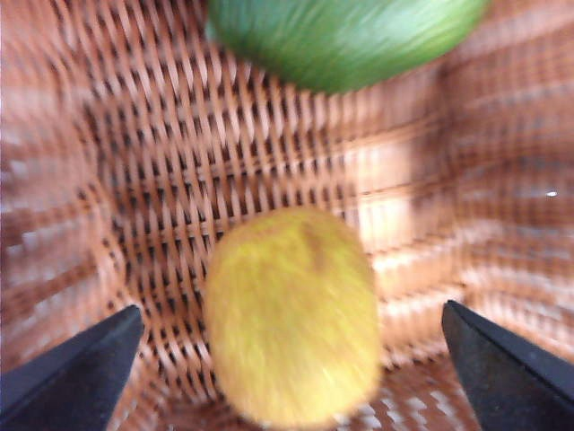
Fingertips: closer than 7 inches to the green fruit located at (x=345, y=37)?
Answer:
yep
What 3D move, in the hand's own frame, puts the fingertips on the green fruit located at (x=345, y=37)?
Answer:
13 millimeters to the right; 77 millimeters up; 11 millimeters forward
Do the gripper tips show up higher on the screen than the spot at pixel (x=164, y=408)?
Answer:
yep
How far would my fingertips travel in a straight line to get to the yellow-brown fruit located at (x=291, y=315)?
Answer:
approximately 13 millimeters
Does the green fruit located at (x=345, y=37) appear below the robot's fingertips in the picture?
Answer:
nope
